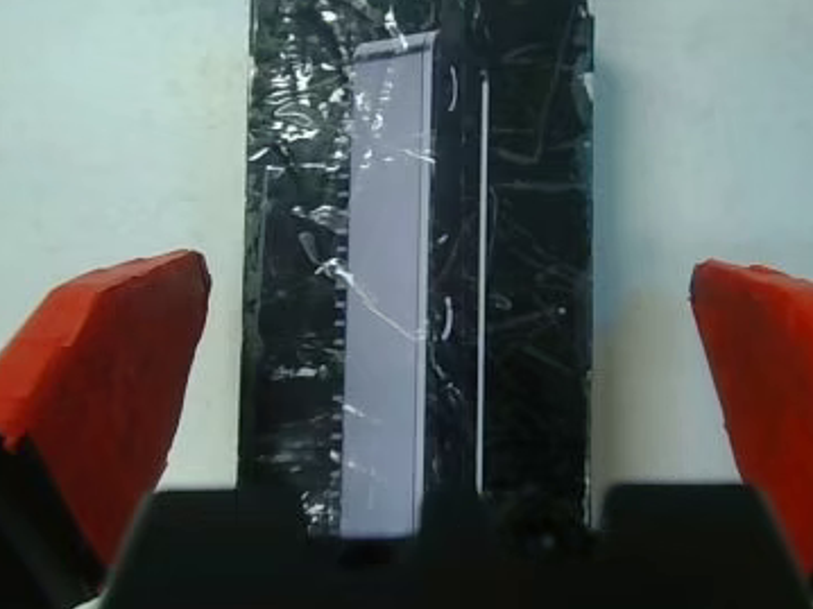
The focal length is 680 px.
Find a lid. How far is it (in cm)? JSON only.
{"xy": [424, 218], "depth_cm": 10.0}
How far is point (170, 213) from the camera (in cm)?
12.6
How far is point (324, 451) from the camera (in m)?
0.100
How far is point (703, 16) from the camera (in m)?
0.131
